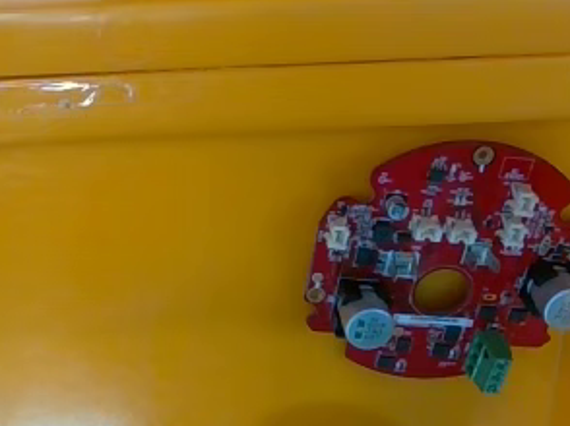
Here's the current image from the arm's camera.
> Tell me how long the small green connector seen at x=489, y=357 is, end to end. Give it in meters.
0.021 m.
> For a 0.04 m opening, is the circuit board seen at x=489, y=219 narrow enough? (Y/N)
N.
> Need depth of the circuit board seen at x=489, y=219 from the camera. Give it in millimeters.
240 mm.
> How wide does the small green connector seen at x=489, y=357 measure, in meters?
0.014 m.
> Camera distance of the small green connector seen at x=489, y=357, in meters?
0.255 m.
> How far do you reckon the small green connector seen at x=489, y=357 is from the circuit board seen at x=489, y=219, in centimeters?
4.9 cm.
